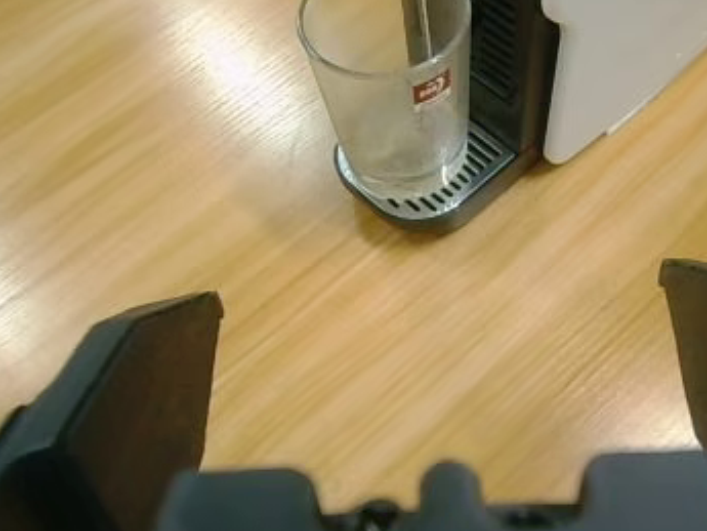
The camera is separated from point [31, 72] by 0.449 meters.
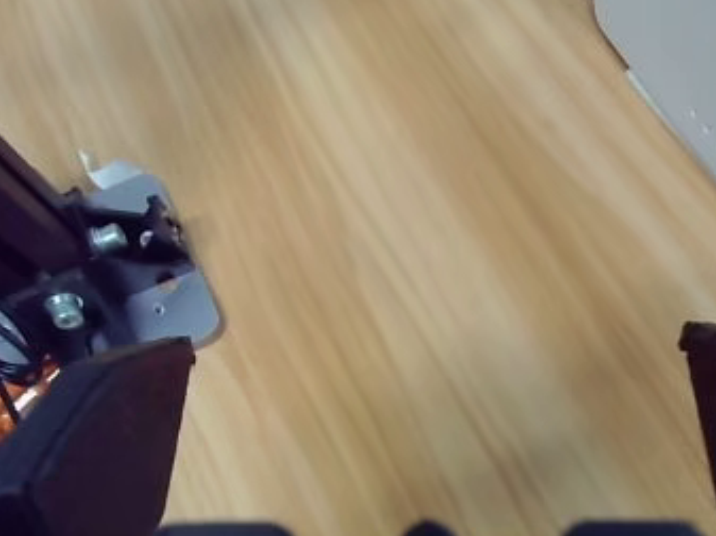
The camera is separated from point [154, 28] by 0.446 meters.
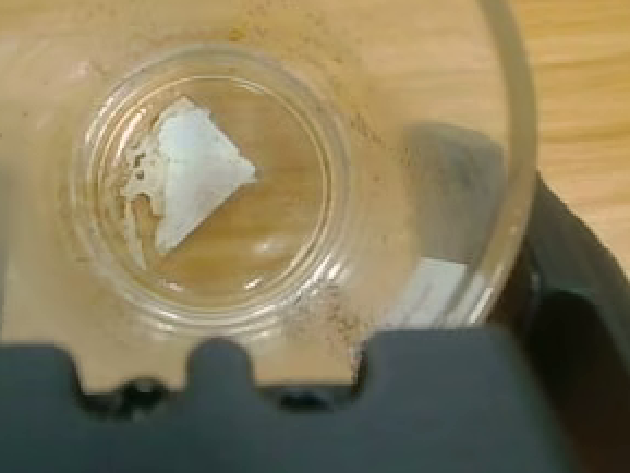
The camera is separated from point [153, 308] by 0.143 meters.
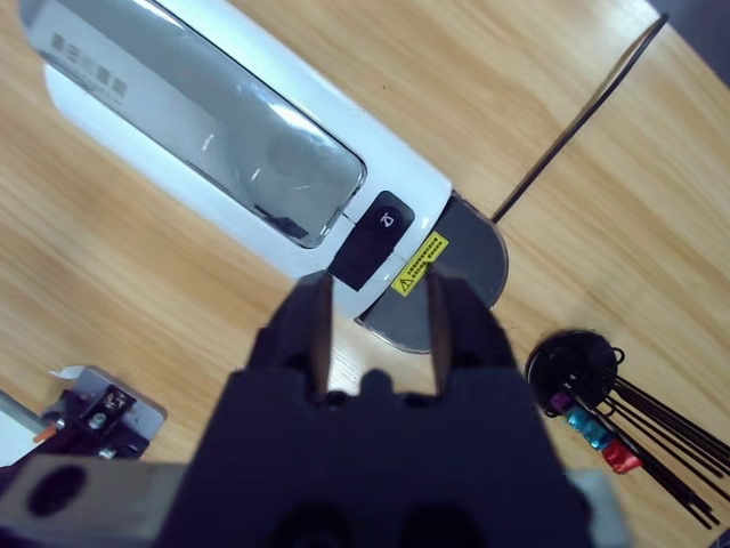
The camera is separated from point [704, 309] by 0.407 meters.
